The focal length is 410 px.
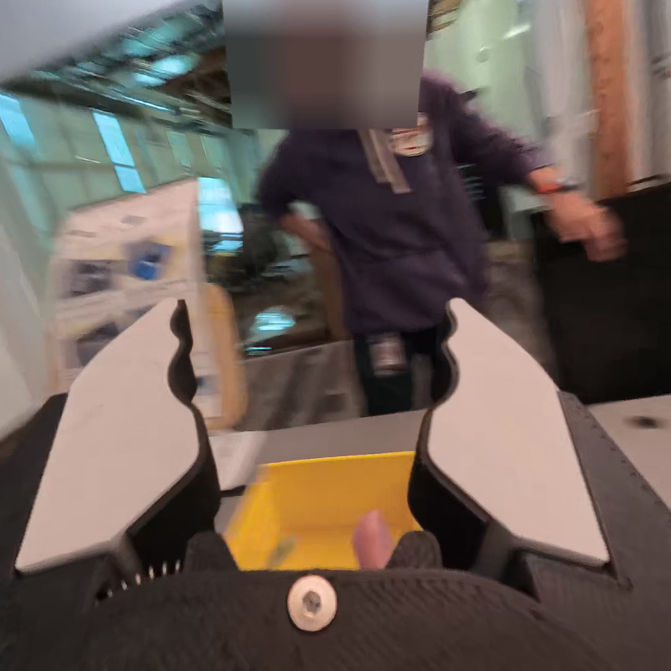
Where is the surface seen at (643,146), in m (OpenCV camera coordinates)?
(2.516, -1.563, 3.429)

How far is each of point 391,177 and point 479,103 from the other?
3.933m

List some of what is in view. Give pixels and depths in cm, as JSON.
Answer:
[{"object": "yellow bin", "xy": [327, 500], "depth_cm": 55.6}, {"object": "dark hoodie", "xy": [401, 230], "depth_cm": 87.3}]

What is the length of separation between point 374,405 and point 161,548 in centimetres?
96.3

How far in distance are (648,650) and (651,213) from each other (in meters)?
0.975

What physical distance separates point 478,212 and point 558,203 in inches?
152.45

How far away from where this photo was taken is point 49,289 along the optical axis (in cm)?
339.9

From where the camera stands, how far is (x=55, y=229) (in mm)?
4002

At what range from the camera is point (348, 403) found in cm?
231.1

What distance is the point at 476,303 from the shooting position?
37.01 inches

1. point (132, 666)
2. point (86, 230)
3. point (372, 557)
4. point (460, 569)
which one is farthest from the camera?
point (86, 230)

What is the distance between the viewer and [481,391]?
9.0cm

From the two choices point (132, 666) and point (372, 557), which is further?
point (372, 557)

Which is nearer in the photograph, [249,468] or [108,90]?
[249,468]

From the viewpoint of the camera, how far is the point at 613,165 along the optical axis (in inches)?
96.87

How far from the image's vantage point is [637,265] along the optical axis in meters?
0.810

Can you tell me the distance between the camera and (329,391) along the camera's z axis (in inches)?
98.49

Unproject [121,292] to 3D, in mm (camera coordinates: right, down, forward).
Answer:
(-361, -74, 671)
